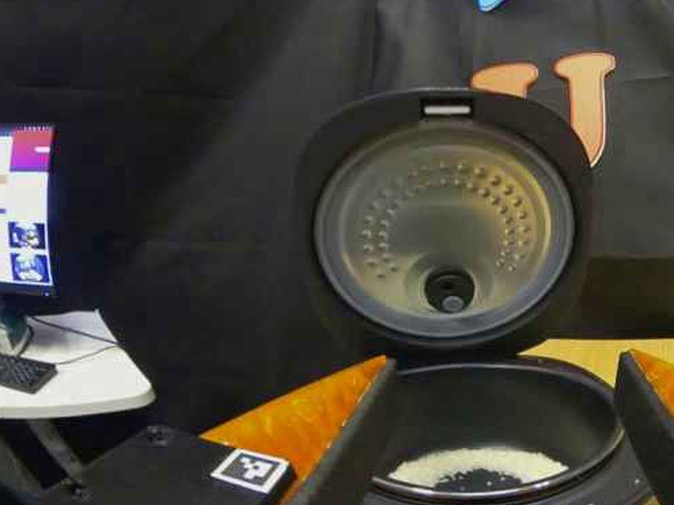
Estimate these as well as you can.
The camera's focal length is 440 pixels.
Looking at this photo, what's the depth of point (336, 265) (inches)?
about 13.3 inches

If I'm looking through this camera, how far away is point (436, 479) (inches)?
about 12.1 inches

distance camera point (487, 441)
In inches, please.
about 13.0 inches

